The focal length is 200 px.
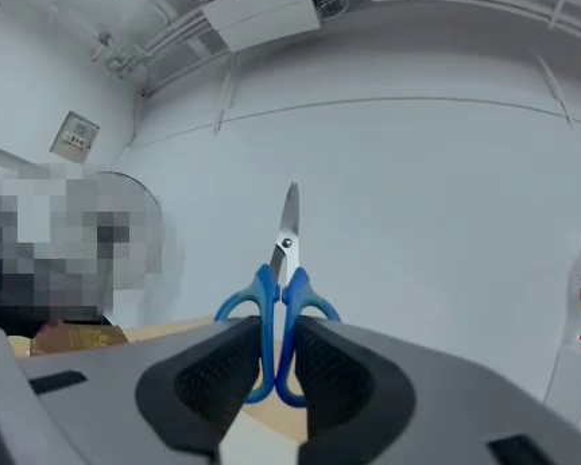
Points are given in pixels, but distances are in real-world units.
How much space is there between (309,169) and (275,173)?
208mm

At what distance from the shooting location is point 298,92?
50.45 inches

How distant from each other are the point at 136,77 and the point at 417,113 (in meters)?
3.281

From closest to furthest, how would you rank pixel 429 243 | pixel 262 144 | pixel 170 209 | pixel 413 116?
pixel 429 243 < pixel 413 116 < pixel 262 144 < pixel 170 209

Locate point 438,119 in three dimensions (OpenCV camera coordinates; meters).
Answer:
(0.824, -0.600, 0.891)

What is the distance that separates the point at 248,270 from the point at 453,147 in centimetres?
125.9

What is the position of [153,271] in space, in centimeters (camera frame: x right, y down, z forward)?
(-106.2, 32.1, 138.8)

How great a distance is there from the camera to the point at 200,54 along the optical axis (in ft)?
5.639

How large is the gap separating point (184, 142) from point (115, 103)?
1.638 metres

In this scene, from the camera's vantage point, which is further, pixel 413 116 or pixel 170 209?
pixel 170 209

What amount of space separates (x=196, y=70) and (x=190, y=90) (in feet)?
0.973

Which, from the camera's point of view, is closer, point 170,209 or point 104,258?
point 104,258

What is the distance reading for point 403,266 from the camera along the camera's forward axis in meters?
0.831

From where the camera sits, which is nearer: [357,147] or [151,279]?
[357,147]

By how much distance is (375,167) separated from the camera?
97.1 centimetres

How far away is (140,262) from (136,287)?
1.538 ft

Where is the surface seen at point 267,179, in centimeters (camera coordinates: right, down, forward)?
(-13.6, -31.5, 118.6)

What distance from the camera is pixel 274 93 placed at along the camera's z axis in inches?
53.93

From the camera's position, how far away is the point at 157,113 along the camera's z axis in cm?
206.0

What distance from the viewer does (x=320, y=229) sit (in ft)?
3.285

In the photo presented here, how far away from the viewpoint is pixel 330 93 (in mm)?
1179

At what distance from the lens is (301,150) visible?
1155mm

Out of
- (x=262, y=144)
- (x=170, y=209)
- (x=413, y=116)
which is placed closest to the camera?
(x=413, y=116)
